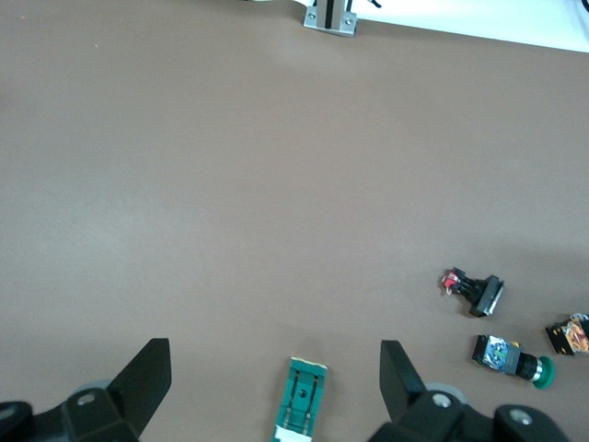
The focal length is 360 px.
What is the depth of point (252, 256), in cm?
47.8
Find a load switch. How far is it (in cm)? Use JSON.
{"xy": [525, 362], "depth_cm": 41.2}
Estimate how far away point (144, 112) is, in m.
0.530
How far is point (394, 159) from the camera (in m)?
0.510
